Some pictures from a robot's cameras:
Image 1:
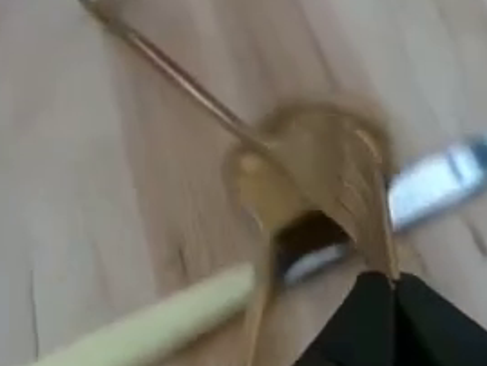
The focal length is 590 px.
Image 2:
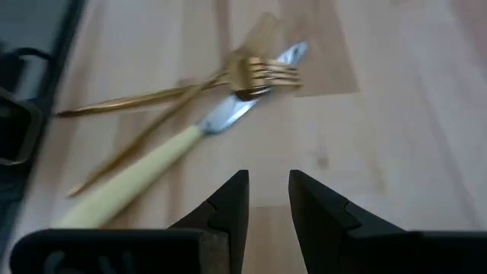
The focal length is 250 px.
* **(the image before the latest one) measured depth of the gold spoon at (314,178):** 176 millimetres.
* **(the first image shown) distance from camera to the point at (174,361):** 173 millimetres.
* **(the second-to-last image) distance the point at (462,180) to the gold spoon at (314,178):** 44 millimetres.
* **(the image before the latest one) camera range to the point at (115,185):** 212 millimetres.
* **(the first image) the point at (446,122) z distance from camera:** 169 millimetres.
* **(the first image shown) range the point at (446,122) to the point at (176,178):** 90 millimetres.
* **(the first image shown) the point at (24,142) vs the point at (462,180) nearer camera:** The point at (462,180).
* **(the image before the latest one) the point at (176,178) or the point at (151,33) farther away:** The point at (151,33).
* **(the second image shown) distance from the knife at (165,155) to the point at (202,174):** 27 millimetres.
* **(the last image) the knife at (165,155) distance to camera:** 160 millimetres.
